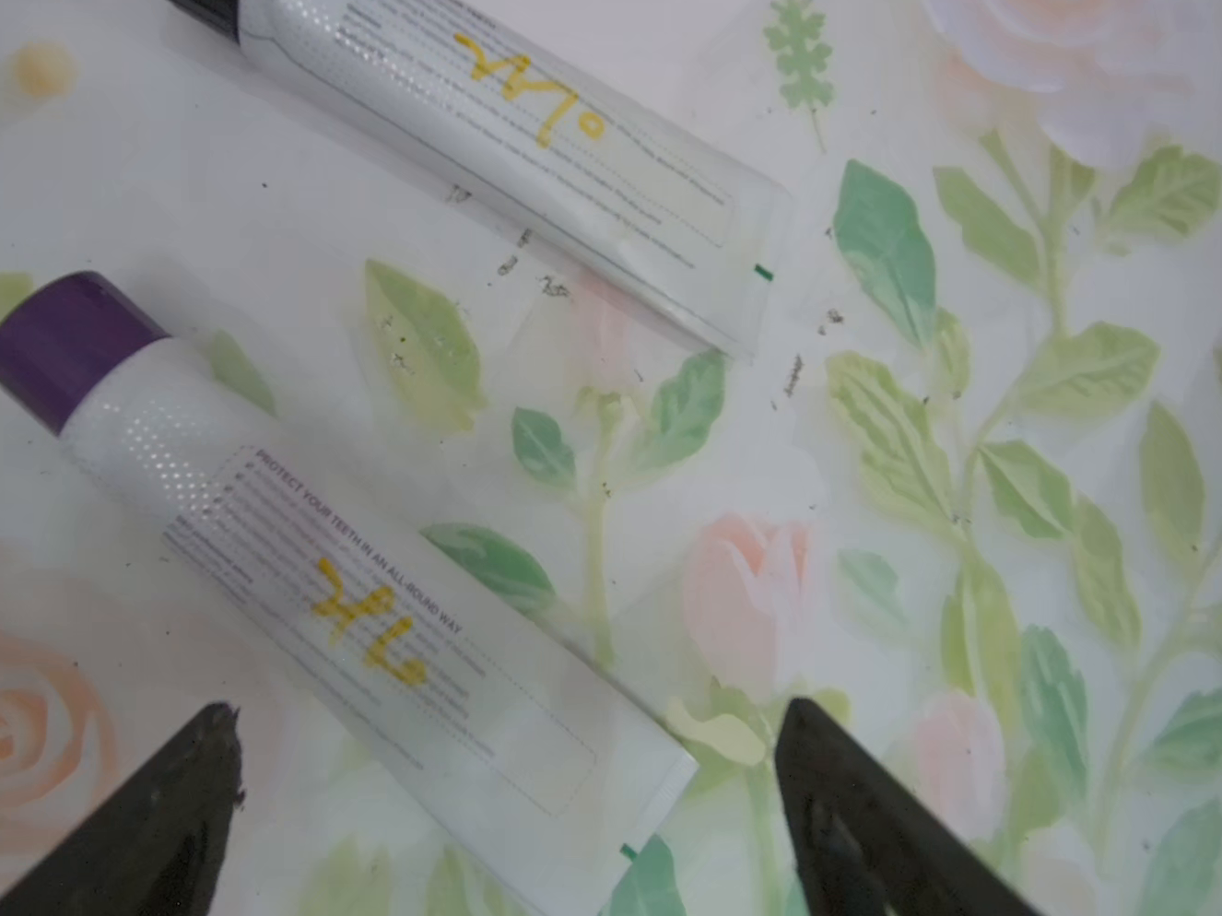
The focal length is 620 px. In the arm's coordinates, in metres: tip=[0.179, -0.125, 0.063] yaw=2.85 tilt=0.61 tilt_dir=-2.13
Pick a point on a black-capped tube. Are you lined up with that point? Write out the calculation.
Black-capped tube: pixel (492, 112)
Where the gripper would land if lowered straight down: (489, 669)
Error right in the image ≈ 0.000 m
Error up in the image ≈ 0.115 m
Image right, in the arm's axes = (cos(yaw), sin(yaw)) = (cos(2.85), sin(2.85)) = (-0.958, 0.287)
Image up, in the arm's axes = (-sin(yaw), cos(yaw)) = (-0.287, -0.958)
Move = error right × image right + error up × image up = 0.000 × (-0.958, 0.287) + 0.115 × (-0.287, -0.958) = (-0.033, -0.110) m
New position = tip + move = (0.179, -0.125) + (-0.033, -0.110) = (0.146, -0.235) m
Length of the move = √((-0.033)² + (-0.110)²) = 0.115 m
Lined up (within 0.02 m)? 0.115 ≥ 0.02, so no
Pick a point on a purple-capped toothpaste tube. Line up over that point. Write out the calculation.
Purple-capped toothpaste tube: pixel (338, 583)
Where the gripper would land if lowered straight down: (489, 669)
Error right in the image ≈ -0.030 m
Error up in the image ≈ 0.018 m
Image right, in the arm's axes = (cos(yaw), sin(yaw)) = (cos(2.85), sin(2.85)) = (-0.958, 0.287)
Image up, in the arm's axes = (-sin(yaw), cos(yaw)) = (-0.287, -0.958)
Move = error right × image right + error up × image up = -0.030 × (-0.958, 0.287) + 0.018 × (-0.287, -0.958) = (0.024, -0.026) m
New position = tip + move = (0.179, -0.125) + (0.024, -0.026) = (0.203, -0.151) m
Length of the move = √(0.024² + (-0.026)²) = 0.035 m
Lined up already (within 0.02 m)? 0.035 ≥ 0.02, so no
